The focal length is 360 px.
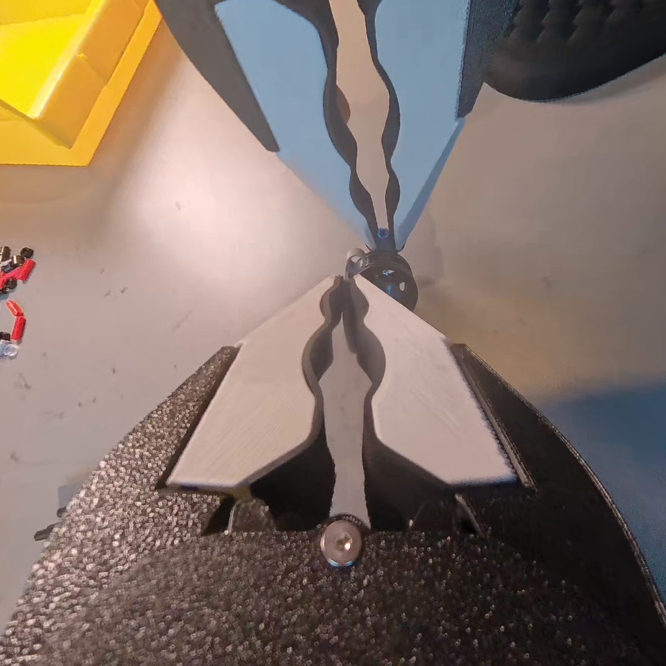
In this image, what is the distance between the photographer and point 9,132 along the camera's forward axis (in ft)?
0.861

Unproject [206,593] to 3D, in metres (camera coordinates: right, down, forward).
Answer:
(-0.016, 0.034, 0.050)

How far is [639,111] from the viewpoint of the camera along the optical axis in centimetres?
17.8

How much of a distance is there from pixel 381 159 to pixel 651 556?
0.747 feet

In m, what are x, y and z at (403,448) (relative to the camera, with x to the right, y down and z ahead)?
(0.014, 0.022, 0.071)

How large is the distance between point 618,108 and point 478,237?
4.19 inches

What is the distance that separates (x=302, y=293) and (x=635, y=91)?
0.215 metres

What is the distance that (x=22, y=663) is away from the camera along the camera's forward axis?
48 mm

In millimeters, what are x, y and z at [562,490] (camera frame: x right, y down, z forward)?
(41, 27, 62)

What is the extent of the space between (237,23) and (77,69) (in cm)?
24.6

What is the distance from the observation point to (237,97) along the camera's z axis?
0.348 ft

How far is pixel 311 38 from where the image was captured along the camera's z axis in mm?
92

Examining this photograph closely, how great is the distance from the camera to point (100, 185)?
0.930 ft

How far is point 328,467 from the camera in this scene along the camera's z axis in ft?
0.564

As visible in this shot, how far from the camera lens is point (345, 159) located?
0.393 feet

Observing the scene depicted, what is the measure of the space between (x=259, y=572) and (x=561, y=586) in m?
0.041

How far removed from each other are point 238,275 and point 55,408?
13.9cm

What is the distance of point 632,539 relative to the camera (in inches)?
5.16
